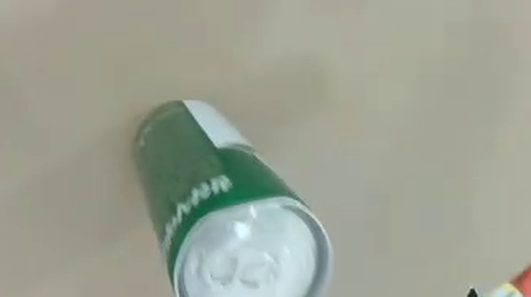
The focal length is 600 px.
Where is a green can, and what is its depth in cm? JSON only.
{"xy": [247, 251], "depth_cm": 18.0}
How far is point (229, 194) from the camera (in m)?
0.182
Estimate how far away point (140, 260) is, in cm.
31.8
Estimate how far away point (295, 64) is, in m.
0.305
